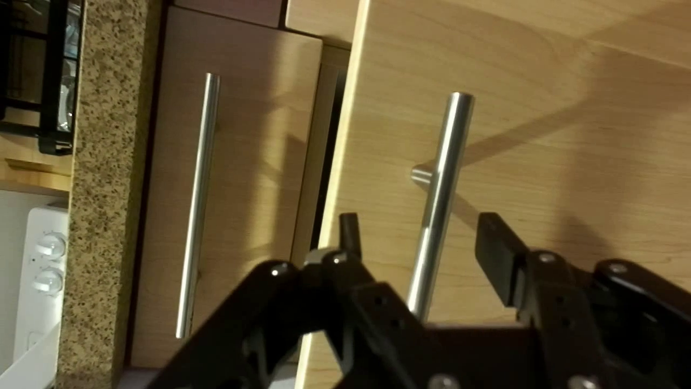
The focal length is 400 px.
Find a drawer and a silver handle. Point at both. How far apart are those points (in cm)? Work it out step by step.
Drawer: pixel (265, 61), depth ≈ 32.4 cm
Silver handle: pixel (200, 185), depth ≈ 30.1 cm
Difference across the image ≈ 11.1 cm
Depth difference = 32.4 − 30.1 = 2.3 cm
Distance = √(difference across the image² + depth difference²) = √(11.1² + 2.3²) = 11.3 cm
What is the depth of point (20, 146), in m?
0.698
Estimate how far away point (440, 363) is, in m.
0.074
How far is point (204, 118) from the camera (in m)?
0.294
